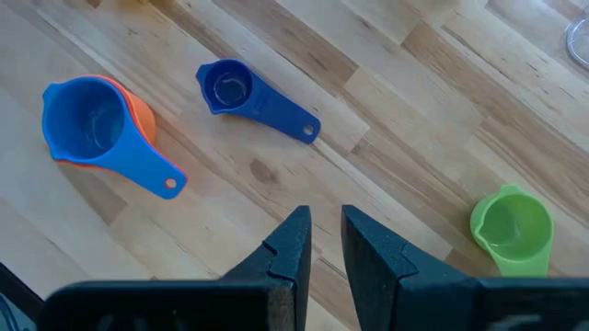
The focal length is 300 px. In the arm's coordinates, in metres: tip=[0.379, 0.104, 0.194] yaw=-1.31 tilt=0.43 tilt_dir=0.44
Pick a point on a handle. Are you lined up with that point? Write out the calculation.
Handle: at (133, 159)
Going straight down, the gripper lands at: (326, 196)
Error right in the picture: about -0.169 m
Error up in the picture: about 0.034 m
Picture right, in the arm's axes = (cos(yaw), sin(yaw)) = (cos(-1.31), sin(-1.31)) = (0.258, -0.966)
Picture up, in the arm's axes = (-sin(yaw), cos(yaw)) = (0.966, 0.258)
Move = error right * picture right + error up * picture up = -0.169 * (0.258, -0.966) + 0.034 * (0.966, 0.258) = (-0.011, 0.172) m
Goal = tip + move = (0.379, 0.104) + (-0.011, 0.172) = (0.368, 0.276) m
Distance to move = sqrt((-0.011)^2 + 0.172^2) = 0.172 m
Lined up (within 0.02 m)? 0.172 >= 0.02, so no
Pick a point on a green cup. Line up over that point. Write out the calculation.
Green cup: at (512, 224)
Going straight down, the gripper lands at: (326, 196)
Error right in the picture: about 0.188 m
Error up in the picture: about -0.029 m
Picture right, in the arm's axes = (cos(yaw), sin(yaw)) = (cos(-1.31), sin(-1.31)) = (0.258, -0.966)
Picture up, in the arm's axes = (-sin(yaw), cos(yaw)) = (0.966, 0.258)
Move = error right * picture right + error up * picture up = 0.188 * (0.258, -0.966) + (-0.029) * (0.966, 0.258) = (0.020, -0.189) m
Goal = tip + move = (0.379, 0.104) + (0.020, -0.189) = (0.399, -0.085) m
Distance to move = sqrt(0.020^2 + (-0.189)^2) = 0.190 m
Already lined up (within 0.02 m)? 0.190 >= 0.02, so no
